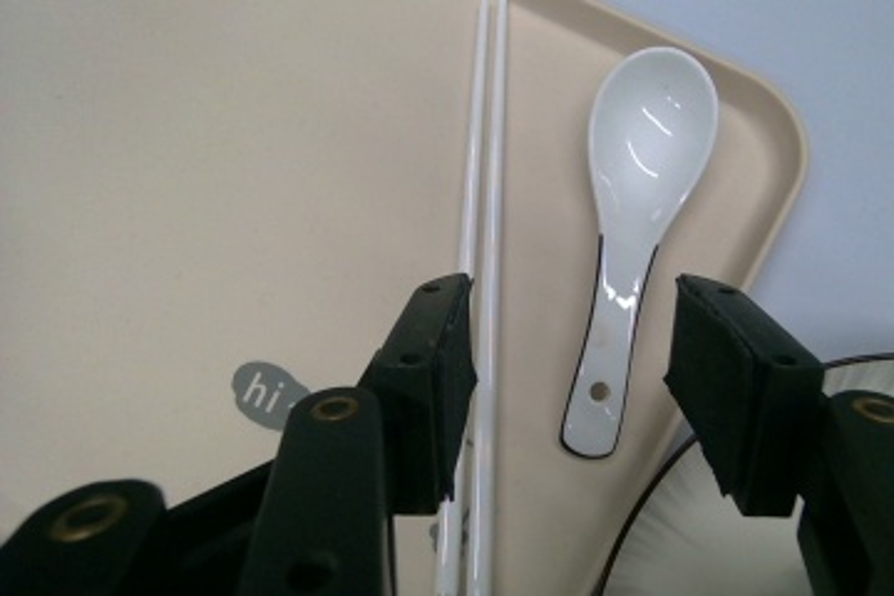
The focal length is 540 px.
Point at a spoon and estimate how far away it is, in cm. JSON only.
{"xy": [651, 125], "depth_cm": 18.2}
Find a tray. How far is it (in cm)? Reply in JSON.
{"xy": [232, 132], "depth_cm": 20.4}
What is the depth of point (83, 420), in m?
0.176
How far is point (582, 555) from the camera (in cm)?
15.8
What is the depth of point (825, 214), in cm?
19.0
